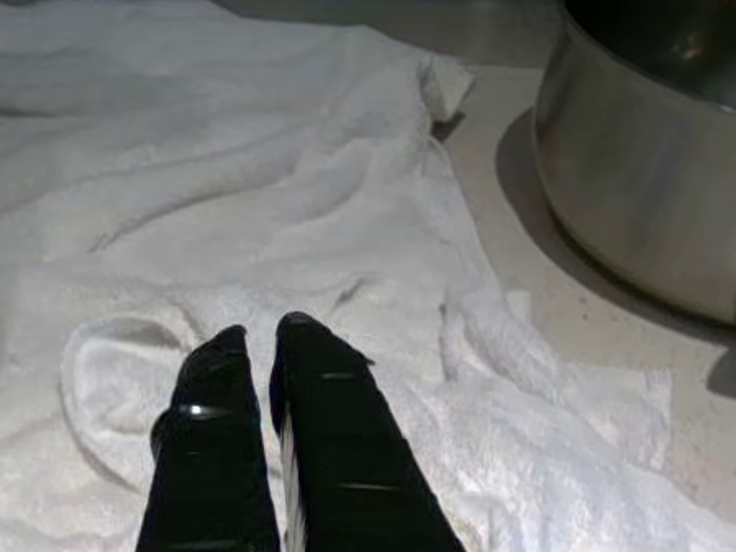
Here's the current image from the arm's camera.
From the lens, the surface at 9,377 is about 40 cm away.
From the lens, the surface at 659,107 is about 44 cm away.
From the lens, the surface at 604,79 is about 46 cm away.
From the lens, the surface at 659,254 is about 47 cm away.
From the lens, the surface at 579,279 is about 50 cm away.
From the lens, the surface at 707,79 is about 59 cm away.
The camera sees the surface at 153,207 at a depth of 50 cm.
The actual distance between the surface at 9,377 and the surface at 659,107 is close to 28 cm.
